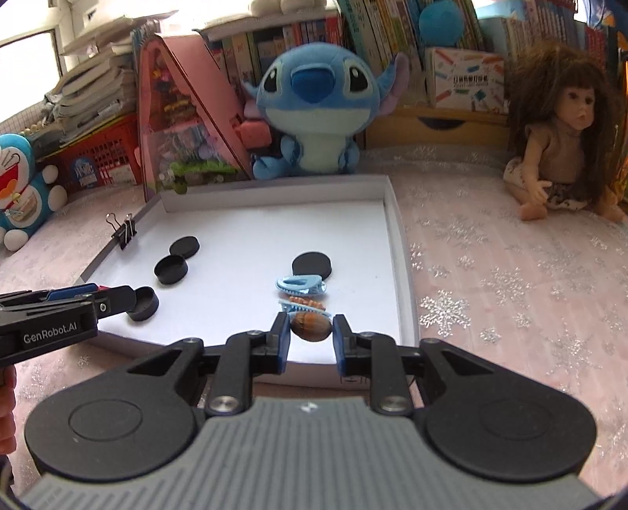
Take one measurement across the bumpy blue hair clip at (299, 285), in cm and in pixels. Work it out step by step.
Actual size ≈ 3.8 cm
Opposite edges: (276, 286), (325, 285)
Size in the image = √((325 - 276)² + (286 - 285)²) = 49 px
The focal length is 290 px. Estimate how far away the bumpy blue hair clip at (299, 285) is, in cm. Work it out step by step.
Depth = focal length × actual size / size in the image = 290 × 3.8 / 49 = 22.5 cm
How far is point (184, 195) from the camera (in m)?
0.36
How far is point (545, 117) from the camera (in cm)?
25.8
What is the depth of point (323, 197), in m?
0.33
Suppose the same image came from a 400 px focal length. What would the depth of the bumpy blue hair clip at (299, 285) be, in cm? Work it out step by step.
Depth = focal length × actual size / size in the image = 400 × 3.8 / 49 = 31.0 cm
